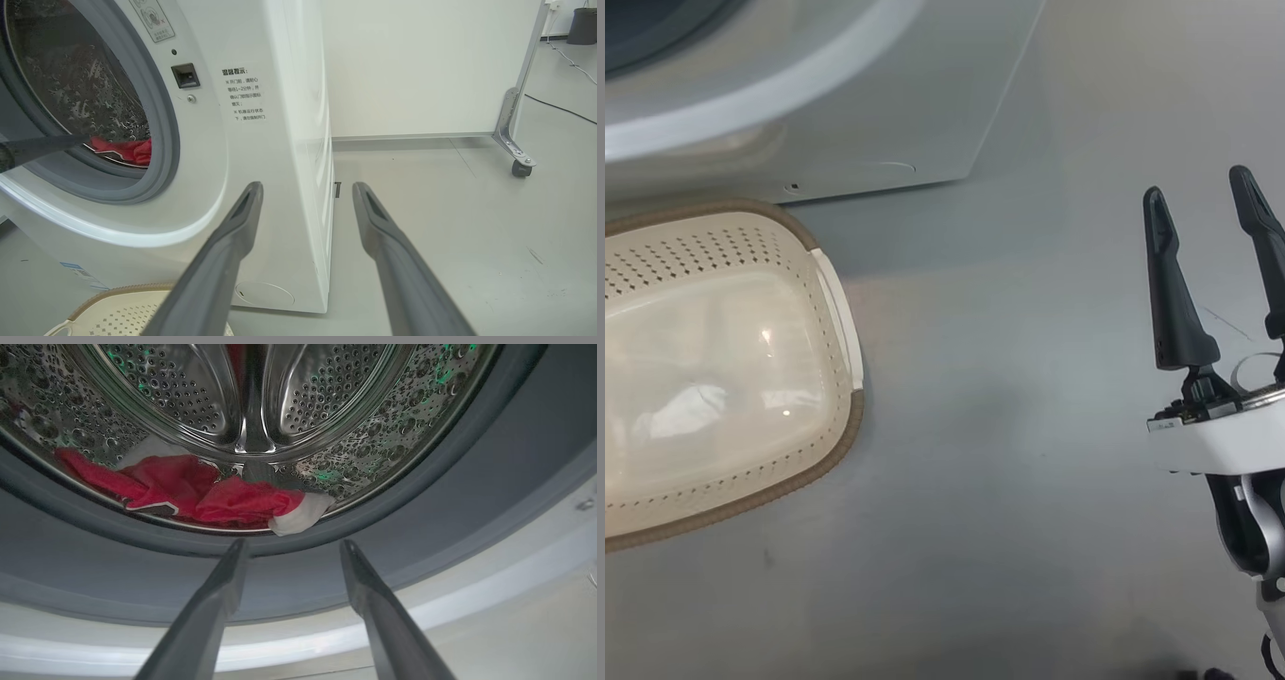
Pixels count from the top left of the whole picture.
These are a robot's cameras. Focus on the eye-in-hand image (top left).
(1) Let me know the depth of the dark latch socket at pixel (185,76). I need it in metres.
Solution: Depth: 0.214 m.
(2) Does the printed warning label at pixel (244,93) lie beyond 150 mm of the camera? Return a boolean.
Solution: True
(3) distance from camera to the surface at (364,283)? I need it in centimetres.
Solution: Looks like 49.8 cm.
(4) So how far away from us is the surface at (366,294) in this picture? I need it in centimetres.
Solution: Depth: 47.7 cm.
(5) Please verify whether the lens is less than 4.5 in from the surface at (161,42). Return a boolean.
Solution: False
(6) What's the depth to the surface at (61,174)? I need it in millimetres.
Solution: Around 336 mm.
